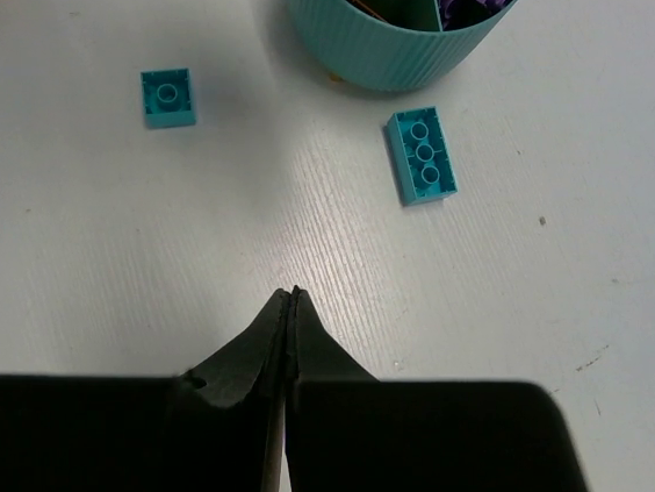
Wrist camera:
**Question:** Give an estimate of the distance between pixel (474, 119) and the long teal brick @ (420, 156). I need it in inches.
**Answer:** 2.4 inches.

**Question:** Tell me the distance between the camera and pixel (173, 236). I need it in inches.
**Answer:** 12.1 inches.

**Question:** Find the distance between pixel (278, 59) and pixel (173, 236). I need it in inches.
**Answer:** 5.9 inches.

**Question:** is pixel (632, 263) closer than 20 inches to the camera
(Y/N)
**Answer:** Y.

**Question:** Can you tell if the long teal brick @ (420, 156) is more than 20 inches away from the camera? (Y/N)
**Answer:** N.

**Question:** Tell me how far it is between pixel (632, 263) and pixel (599, 12). I need it in inches.
**Answer:** 8.3 inches.

**Question:** Tell me which of pixel (278, 59) and pixel (599, 12) sits nearer to the lens.
**Answer:** Pixel (278, 59).

